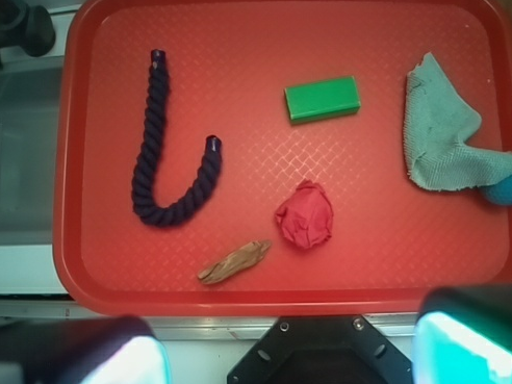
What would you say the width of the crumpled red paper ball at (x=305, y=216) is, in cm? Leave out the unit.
4.6

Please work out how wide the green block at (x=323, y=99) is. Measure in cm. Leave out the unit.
3.1

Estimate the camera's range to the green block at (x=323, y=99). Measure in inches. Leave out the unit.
11.4

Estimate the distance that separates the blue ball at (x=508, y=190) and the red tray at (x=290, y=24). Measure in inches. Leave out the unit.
9.5

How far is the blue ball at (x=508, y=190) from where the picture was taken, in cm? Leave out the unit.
27.8

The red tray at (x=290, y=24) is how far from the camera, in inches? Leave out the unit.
12.3

